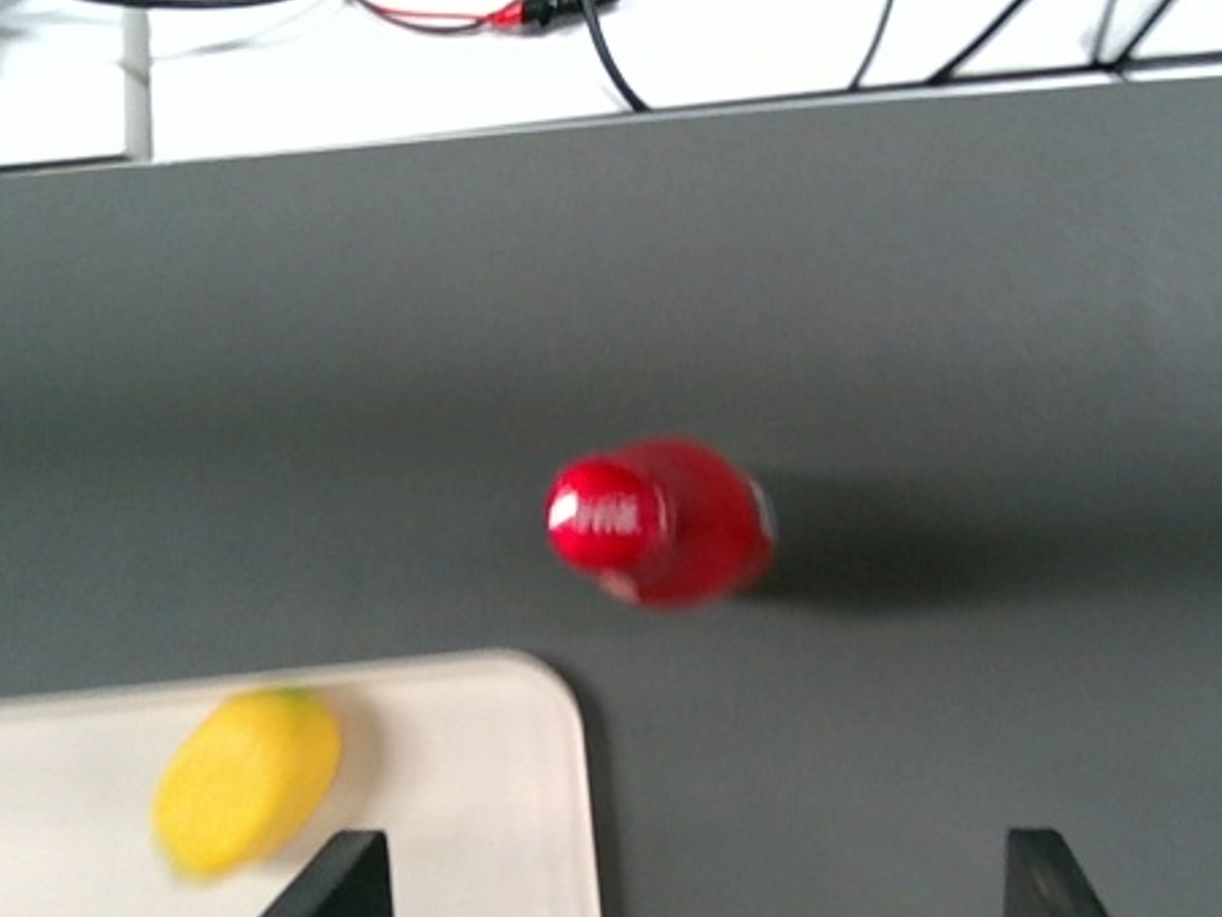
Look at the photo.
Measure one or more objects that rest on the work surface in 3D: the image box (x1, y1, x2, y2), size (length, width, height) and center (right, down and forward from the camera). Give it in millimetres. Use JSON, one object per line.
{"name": "red bottle", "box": [546, 438, 773, 606], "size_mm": [43, 43, 174], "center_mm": [28, 23, 330]}

